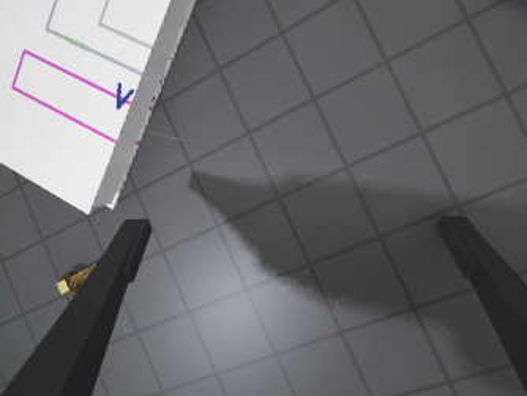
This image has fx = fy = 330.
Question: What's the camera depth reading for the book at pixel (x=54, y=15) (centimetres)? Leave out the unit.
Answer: 13.0

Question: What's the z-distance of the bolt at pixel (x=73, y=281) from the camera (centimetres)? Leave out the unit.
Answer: 15.3

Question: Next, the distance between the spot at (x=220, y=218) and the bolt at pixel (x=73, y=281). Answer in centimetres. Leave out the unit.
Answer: 7.5

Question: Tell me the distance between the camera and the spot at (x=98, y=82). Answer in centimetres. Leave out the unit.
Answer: 12.8

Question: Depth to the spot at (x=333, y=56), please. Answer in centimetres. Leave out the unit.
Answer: 12.1

